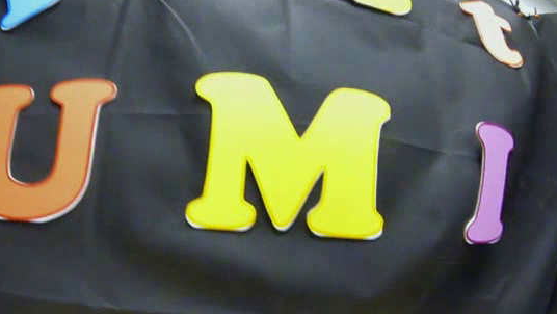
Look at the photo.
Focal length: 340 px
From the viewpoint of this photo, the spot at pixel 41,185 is 461 millimetres away.
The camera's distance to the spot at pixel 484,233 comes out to 610 millimetres.
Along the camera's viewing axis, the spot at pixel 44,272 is 426 millimetres out.
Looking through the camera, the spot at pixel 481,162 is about 631 millimetres away.
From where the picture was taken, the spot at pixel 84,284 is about 442 millimetres away.
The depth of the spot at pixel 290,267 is 532 millimetres.
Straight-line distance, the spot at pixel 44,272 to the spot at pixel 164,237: 231 millimetres.
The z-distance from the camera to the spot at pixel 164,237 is 492 millimetres.
